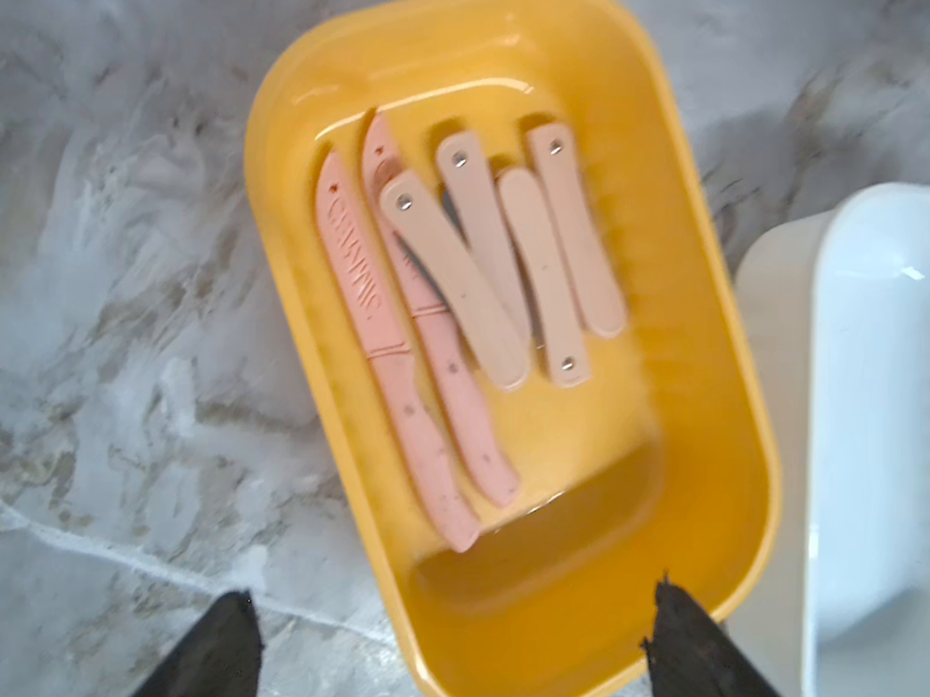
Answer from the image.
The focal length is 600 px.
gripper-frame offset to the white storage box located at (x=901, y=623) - 25.6 cm right, 23.1 cm down and 16.0 cm forward
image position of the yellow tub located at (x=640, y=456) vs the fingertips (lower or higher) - higher
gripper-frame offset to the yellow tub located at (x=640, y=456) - 9.1 cm right, 12.0 cm down and 16.6 cm forward
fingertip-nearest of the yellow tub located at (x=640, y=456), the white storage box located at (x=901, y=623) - the yellow tub
